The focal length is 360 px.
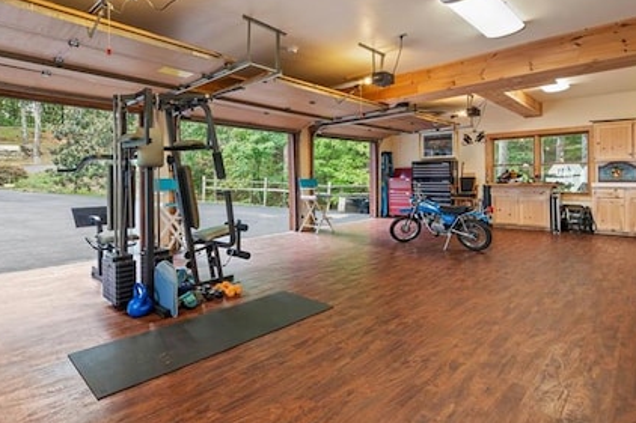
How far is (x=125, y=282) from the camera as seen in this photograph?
3.14m

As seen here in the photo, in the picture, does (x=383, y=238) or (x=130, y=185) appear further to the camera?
(x=383, y=238)

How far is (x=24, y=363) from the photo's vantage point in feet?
7.15

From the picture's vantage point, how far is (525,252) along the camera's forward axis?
18.9ft

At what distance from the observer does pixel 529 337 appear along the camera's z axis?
8.95 feet

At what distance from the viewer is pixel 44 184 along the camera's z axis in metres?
6.95

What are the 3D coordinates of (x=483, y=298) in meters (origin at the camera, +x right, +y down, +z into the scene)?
(1.51, 0.78, 3.55)

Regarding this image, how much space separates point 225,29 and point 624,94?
26.1 ft

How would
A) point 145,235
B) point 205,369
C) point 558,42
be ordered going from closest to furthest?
point 205,369 < point 145,235 < point 558,42

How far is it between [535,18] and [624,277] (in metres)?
3.04

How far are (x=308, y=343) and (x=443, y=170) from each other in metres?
7.33

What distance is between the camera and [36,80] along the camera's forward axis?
143 inches

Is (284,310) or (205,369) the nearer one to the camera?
(205,369)

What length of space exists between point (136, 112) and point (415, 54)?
3.71 m

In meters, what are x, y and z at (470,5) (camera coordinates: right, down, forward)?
(1.28, -1.78, 2.98)

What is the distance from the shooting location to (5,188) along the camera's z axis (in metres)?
6.35

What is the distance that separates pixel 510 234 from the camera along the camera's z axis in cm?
762

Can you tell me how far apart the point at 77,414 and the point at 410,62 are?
192 inches

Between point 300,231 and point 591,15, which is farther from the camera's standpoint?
point 300,231

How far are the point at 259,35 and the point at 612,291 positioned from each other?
4392 millimetres

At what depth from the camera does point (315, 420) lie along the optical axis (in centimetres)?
178

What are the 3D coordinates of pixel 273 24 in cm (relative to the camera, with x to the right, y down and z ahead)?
(-46, -187, 334)

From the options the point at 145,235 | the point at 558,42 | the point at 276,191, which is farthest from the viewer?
the point at 276,191
